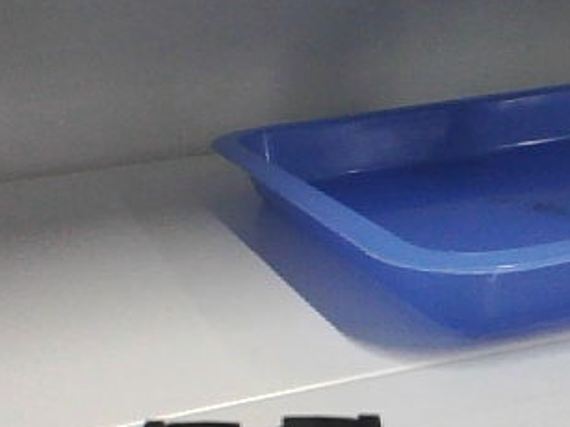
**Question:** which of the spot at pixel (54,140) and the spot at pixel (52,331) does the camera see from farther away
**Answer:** The spot at pixel (54,140)

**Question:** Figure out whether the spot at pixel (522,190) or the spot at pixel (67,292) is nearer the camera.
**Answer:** The spot at pixel (67,292)

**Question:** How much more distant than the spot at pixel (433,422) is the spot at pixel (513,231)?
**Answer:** Approximately 15.1 centimeters

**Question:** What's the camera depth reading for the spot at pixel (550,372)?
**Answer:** Approximately 25.8 centimeters

